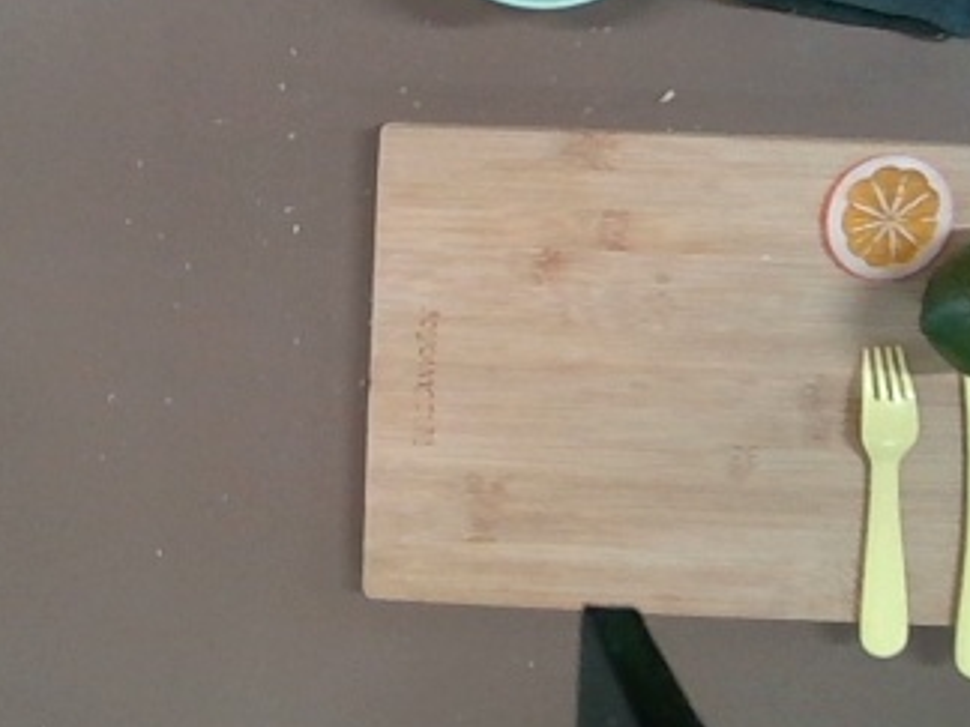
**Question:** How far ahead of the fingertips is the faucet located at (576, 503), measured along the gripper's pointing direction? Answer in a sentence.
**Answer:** I can't tell, because I don't see any faucet.

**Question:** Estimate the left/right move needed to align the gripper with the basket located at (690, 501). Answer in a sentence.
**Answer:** No basket in view, so I can't say.

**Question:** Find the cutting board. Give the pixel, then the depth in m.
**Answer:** (615, 384), 0.549 m

